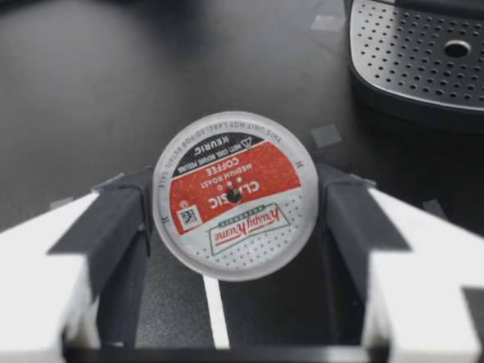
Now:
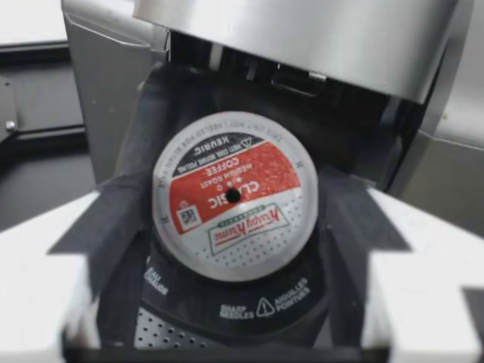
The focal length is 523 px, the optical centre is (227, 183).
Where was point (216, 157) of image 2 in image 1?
moved
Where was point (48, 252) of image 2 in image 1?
on the gripper
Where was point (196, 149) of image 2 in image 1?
moved
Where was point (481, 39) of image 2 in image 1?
out of view
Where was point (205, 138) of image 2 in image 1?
moved
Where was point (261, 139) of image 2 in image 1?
moved
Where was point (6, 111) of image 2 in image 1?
out of view
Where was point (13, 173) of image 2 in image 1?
out of view
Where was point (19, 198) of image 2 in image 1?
out of view
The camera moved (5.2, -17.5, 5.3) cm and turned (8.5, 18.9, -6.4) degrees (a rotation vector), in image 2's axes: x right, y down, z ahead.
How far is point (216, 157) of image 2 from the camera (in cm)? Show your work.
In image 1: it moved, so can't triangulate
Estimated depth ≈ 12.2 cm
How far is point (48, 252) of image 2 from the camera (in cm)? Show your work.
In image 1: it moves with the camera, so can't triangulate
Estimated depth ≈ 7.3 cm
